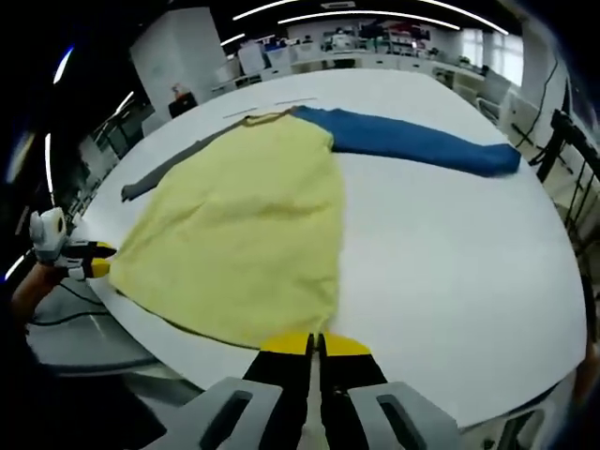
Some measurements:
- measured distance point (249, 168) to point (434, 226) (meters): 0.23
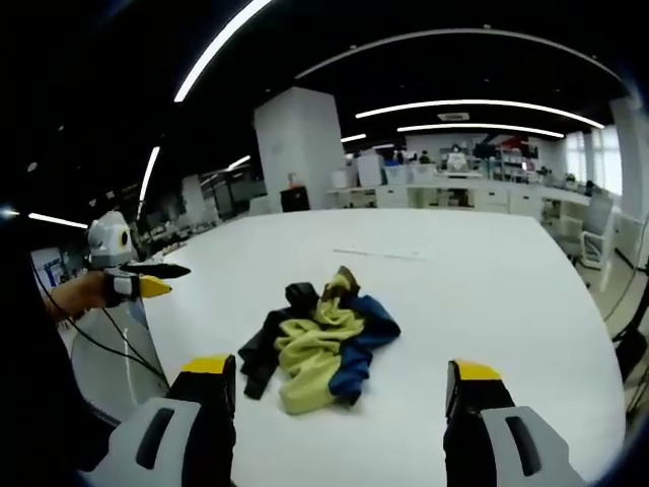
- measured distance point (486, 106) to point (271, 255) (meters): 6.36
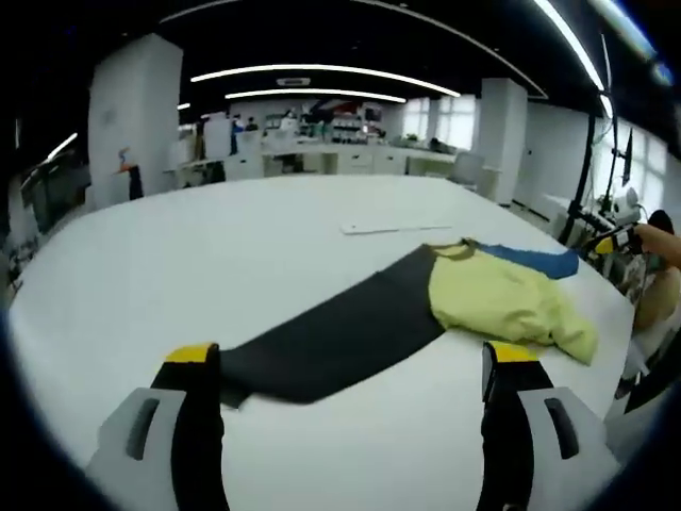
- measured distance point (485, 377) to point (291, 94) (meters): 6.58
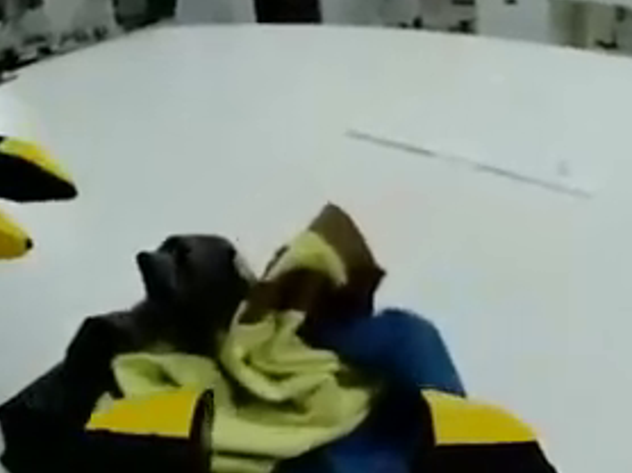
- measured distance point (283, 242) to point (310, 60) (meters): 0.64
